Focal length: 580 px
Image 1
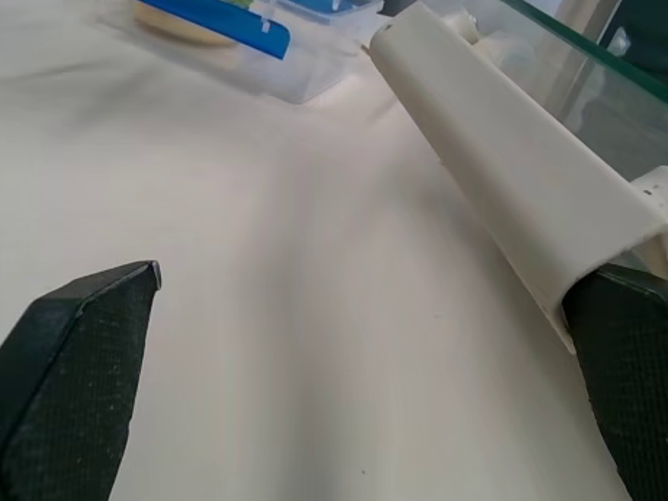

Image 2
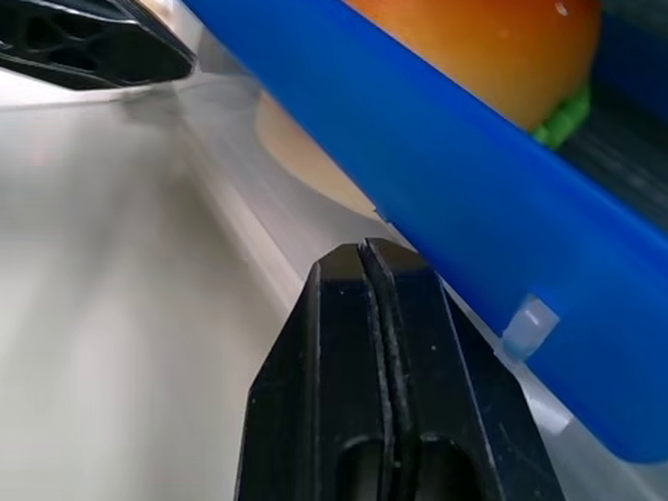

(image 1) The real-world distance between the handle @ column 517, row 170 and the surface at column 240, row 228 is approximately 6.7 inches.
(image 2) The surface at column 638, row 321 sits 2.6 inches from the camera.
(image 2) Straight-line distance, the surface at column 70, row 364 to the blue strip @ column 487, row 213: 5.4 inches.
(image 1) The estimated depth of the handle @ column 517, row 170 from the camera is 4.4 inches.
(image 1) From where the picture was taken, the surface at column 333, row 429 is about 7.3 inches away.
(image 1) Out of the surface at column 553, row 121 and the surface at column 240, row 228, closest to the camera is the surface at column 553, row 121.
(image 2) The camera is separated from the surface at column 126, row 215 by 8.6 inches.
